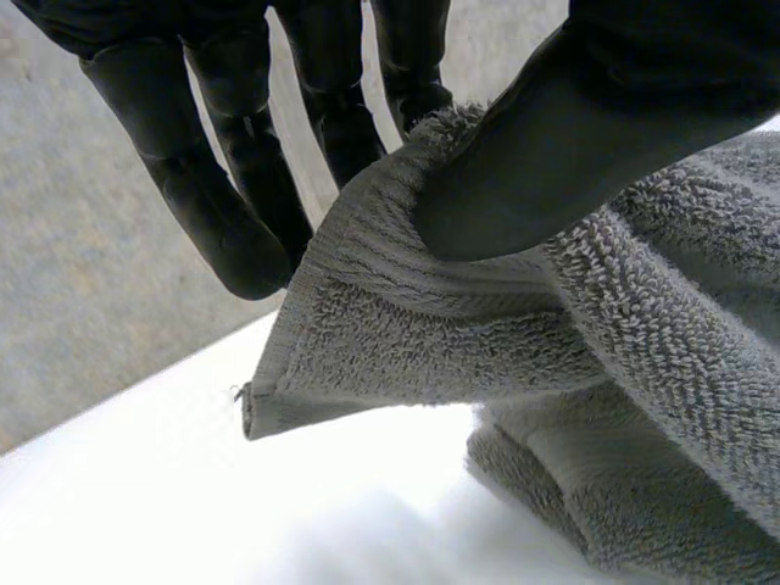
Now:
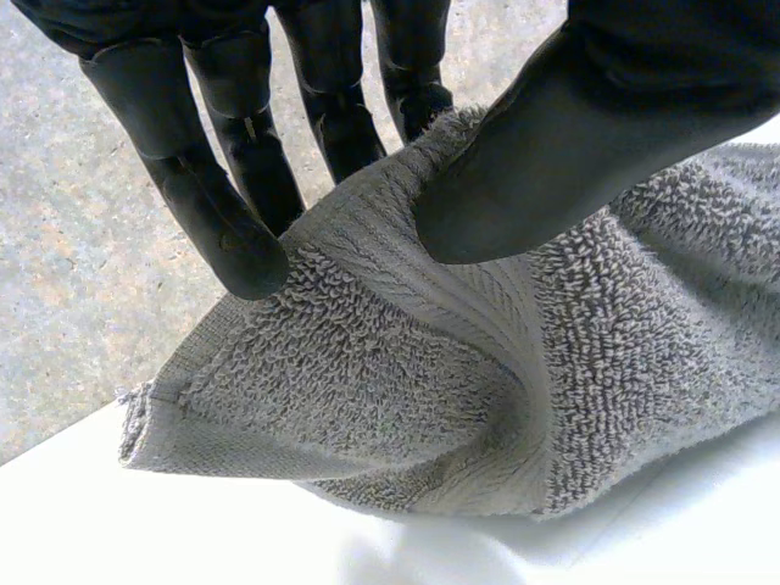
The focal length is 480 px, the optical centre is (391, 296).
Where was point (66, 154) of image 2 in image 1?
[103, 155]
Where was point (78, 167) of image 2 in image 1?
[114, 168]
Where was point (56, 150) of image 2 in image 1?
[95, 151]
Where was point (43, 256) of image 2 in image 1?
[78, 249]
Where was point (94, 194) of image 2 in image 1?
[127, 193]
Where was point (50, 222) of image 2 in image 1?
[86, 218]
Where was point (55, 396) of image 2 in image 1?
[83, 377]
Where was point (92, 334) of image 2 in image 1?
[118, 322]
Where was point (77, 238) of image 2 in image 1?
[109, 233]
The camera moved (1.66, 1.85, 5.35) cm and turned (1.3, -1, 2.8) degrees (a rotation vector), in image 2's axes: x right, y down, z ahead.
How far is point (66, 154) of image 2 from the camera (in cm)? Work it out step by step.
Match in image 1: (103, 155)
Lens distortion: small
With the camera's turn undone = (103, 155) rotated by (-1.3, 1, -2.8) degrees = (110, 182)
Disparity in x = 110 - 66 = 44 px
Pixels from centre = 110 - 391 = -281 px
Depth = (focal length * move right - pixels from centre * move ahead) / disparity = (480 * 1.66 - (-281) * 5.35) / 44 = (796.8 - (-1503.35)) / 44 = 2300.15 / 44 = 52.3 cm
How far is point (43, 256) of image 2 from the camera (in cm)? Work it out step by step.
Match in image 1: (78, 249)
Lens distortion: small
With the camera's turn undone = (78, 249) rotated by (-1.3, 1, -2.8) degrees = (89, 275)
Disparity in x = 89 - 43 = 46 px
Pixels from centre = 89 - 391 = -302 px
Depth = (focal length * move right - pixels from centre * move ahead) / disparity = (480 * 1.66 - (-302) * 5.35) / 46 = (796.8 - (-1615.7)) / 46 = 2412.5 / 46 = 52.4 cm
